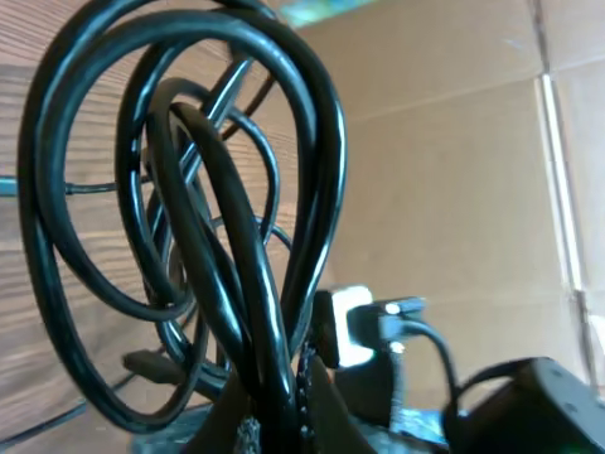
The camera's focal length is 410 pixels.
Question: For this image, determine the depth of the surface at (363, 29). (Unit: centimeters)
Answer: 79.4

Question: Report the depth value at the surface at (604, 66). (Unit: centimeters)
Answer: 67.4

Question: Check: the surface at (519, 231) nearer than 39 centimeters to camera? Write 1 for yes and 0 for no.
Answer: 0

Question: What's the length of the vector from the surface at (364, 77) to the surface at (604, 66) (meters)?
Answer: 0.390

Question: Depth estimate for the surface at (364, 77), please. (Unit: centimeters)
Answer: 80.1

